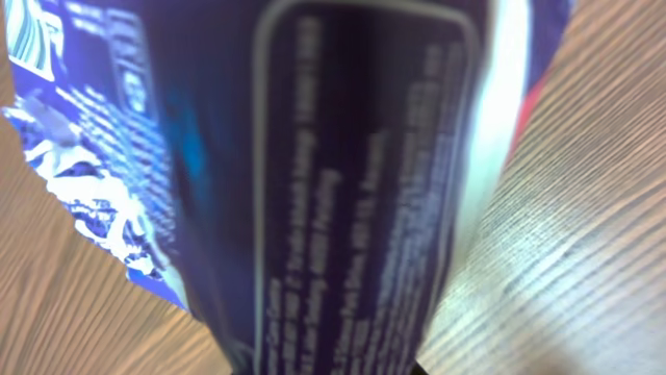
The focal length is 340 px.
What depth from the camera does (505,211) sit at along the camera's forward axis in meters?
0.223

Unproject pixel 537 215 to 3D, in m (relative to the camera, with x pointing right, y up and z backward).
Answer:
(0.137, -0.019, -0.221)

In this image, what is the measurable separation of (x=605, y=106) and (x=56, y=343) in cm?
47.8

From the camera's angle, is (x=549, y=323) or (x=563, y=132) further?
(x=549, y=323)

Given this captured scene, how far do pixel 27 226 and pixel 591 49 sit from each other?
0.427m

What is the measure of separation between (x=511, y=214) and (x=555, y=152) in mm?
46

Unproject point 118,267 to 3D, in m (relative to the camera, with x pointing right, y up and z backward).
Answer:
(-0.176, -0.068, -0.279)

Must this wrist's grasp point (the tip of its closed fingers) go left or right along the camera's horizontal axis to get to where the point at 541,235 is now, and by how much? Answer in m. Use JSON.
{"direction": "right", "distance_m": 0.142}

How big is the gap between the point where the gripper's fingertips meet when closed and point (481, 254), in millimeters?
176

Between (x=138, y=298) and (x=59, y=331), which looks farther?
(x=59, y=331)

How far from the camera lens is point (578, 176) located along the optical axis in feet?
0.690

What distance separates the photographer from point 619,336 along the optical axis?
0.238 meters

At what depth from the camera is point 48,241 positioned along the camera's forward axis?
28.2cm

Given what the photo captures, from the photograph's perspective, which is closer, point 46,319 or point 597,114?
point 597,114

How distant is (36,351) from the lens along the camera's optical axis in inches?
12.69

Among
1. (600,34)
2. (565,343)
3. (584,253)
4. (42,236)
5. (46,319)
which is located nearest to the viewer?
(600,34)

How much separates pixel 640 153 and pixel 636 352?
0.148 metres

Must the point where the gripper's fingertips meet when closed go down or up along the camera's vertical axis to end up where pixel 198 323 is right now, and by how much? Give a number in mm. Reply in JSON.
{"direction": "down", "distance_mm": 81}

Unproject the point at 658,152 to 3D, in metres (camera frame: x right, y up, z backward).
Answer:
(0.196, 0.020, -0.200)

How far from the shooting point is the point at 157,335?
0.295 metres

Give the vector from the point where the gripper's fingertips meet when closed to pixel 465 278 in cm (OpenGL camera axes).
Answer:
(9.8, -3.2, -14.7)

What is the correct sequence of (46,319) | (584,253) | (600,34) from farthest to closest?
1. (46,319)
2. (584,253)
3. (600,34)

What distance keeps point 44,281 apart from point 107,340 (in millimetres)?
75

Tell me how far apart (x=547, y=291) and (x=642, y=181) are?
91 mm

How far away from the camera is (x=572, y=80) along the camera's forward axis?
196 millimetres

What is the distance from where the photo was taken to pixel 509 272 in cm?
23.5

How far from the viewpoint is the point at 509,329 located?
249mm
